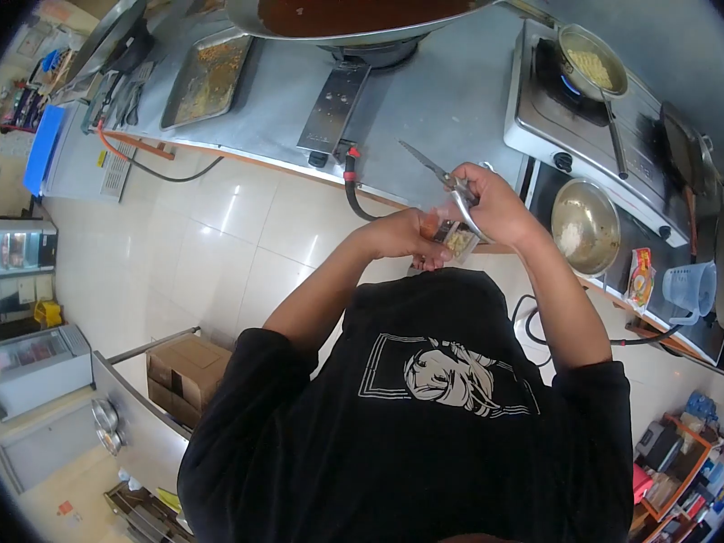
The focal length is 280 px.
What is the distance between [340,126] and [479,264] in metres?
1.032

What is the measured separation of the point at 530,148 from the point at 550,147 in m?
0.046

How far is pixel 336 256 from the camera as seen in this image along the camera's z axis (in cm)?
38.8

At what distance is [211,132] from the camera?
0.618 m

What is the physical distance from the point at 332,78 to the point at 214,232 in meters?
1.329

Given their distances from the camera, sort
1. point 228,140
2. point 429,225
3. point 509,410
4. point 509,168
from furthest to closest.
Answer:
point 228,140, point 509,168, point 429,225, point 509,410

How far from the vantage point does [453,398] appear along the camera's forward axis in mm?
203

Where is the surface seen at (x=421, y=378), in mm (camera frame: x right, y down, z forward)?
(50, 91, 222)

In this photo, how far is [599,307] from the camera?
0.654 m

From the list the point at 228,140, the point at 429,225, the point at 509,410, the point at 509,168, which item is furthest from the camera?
the point at 228,140

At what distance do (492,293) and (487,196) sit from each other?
262 mm

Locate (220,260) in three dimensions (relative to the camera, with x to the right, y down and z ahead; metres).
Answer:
(-0.851, -0.062, 1.535)

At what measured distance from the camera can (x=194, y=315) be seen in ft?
5.220

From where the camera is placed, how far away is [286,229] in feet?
4.770

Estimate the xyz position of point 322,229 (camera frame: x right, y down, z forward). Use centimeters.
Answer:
(-20.7, -21.6, 143.0)

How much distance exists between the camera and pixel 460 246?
389 mm

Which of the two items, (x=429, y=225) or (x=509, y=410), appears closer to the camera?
(x=509, y=410)

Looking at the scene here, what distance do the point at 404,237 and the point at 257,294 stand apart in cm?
132.4

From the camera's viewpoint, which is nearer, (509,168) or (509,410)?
(509,410)

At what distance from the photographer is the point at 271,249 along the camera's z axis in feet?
4.872

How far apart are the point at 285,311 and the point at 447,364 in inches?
8.94

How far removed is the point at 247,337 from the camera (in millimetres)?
350
